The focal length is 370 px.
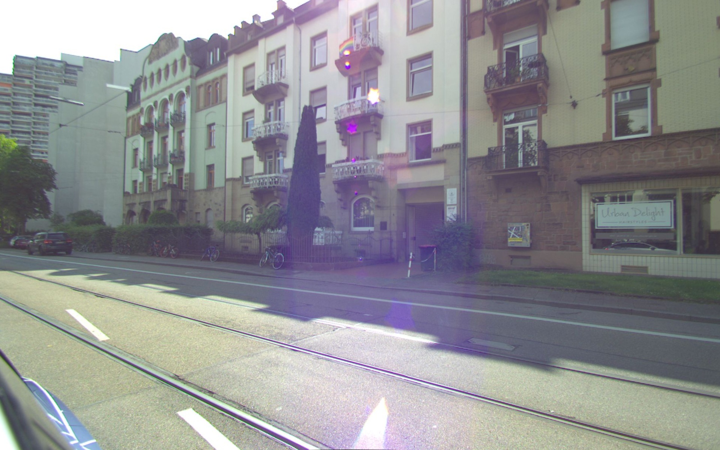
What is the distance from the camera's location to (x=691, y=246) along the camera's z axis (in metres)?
15.2

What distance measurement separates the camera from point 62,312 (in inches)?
281

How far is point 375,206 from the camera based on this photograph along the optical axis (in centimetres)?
2050

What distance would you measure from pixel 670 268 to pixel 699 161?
3713 mm

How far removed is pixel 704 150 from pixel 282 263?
1618 cm

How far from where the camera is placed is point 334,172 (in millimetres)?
23335

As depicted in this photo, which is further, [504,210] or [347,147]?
[347,147]

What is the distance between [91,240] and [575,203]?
35102 mm

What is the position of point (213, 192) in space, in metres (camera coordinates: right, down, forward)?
(-11.74, -2.50, 31.27)

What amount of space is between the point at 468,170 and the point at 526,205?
312 centimetres

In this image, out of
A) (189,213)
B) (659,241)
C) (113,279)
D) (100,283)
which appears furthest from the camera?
(189,213)

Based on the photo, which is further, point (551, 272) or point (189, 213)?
point (189, 213)

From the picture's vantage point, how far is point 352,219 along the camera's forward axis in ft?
72.5

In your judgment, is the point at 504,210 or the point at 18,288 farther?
the point at 504,210

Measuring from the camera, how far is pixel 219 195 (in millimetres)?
30808

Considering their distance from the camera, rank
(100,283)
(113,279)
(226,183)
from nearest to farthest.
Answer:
(100,283)
(113,279)
(226,183)

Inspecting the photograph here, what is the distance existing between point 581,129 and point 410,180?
7858 millimetres

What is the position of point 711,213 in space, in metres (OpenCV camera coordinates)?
(16.03, -0.44, 16.82)

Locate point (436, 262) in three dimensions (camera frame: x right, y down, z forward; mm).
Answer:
(3339, 1512, 15159)

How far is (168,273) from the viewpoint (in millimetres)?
15529

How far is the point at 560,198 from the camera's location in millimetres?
15552

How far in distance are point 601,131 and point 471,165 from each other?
5.27m

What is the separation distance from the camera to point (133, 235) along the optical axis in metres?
26.4
